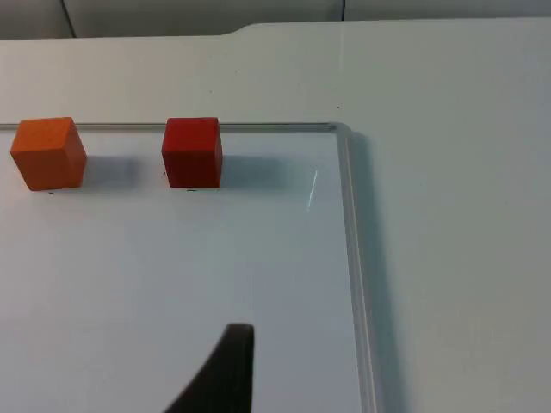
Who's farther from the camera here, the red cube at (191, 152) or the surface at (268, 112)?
surface at (268, 112)

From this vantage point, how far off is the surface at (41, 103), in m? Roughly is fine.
0.63

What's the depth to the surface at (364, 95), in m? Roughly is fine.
0.62

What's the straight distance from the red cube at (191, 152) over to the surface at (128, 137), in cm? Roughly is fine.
13

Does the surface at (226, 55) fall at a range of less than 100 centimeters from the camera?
yes

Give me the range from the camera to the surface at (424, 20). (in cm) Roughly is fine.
74

